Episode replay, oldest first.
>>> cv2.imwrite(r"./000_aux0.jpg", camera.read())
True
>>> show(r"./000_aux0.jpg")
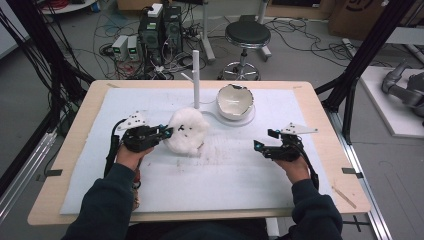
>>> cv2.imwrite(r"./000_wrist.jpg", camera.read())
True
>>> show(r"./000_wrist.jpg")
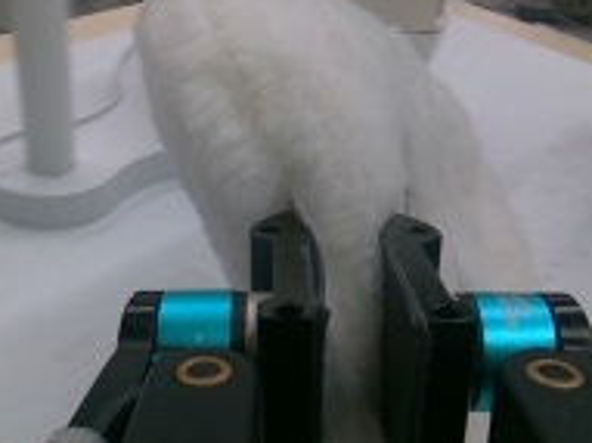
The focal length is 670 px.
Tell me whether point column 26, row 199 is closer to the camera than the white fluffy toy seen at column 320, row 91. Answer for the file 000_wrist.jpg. No.
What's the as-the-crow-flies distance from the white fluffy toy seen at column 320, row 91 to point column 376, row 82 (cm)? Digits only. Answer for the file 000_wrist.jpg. 2
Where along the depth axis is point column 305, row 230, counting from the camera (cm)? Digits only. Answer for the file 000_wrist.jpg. 11
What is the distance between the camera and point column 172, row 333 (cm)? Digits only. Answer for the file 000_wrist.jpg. 9
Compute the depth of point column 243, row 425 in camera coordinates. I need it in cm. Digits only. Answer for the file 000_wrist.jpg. 6
